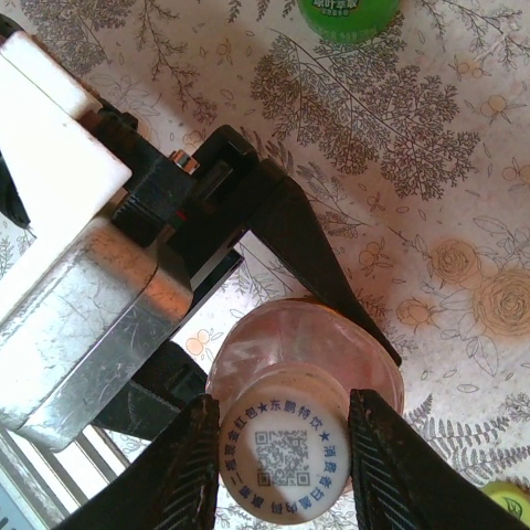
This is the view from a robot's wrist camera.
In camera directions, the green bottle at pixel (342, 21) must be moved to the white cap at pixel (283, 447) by 4 cm to the left, 18 cm down and 16 cm back.
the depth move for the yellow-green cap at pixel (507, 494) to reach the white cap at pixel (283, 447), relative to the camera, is closer
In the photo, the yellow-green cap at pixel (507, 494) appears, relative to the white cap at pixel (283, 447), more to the right.
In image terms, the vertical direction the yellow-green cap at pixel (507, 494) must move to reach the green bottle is up.
